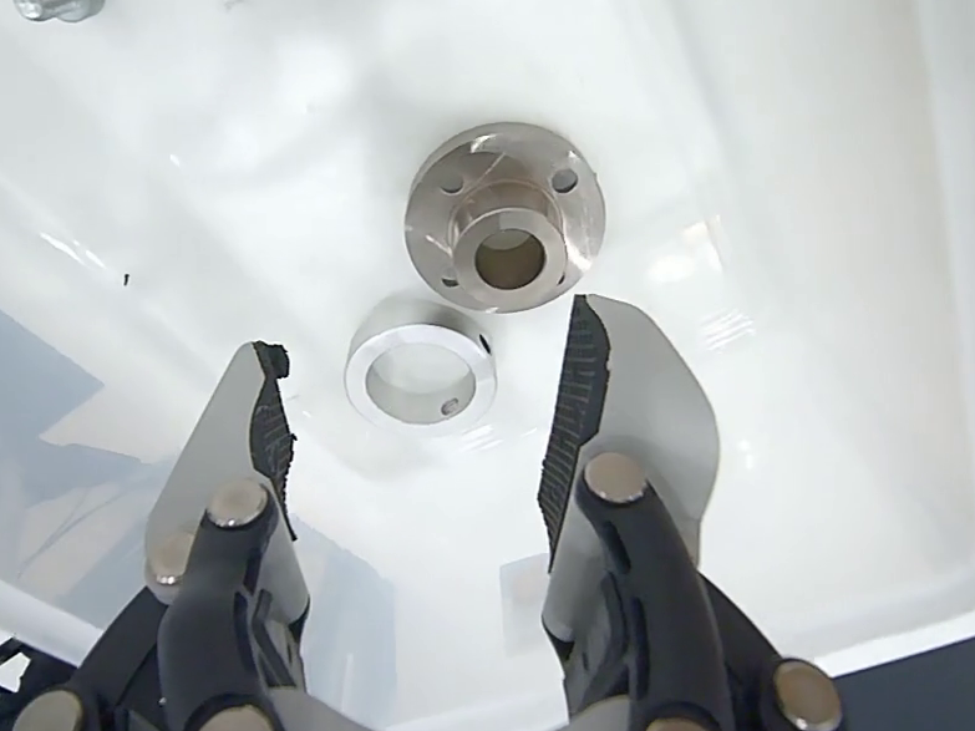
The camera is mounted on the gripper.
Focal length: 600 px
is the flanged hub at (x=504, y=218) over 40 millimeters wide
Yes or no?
Yes.
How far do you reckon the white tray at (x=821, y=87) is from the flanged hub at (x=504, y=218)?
~0.090 meters
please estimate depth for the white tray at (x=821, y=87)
0.149 meters from the camera.
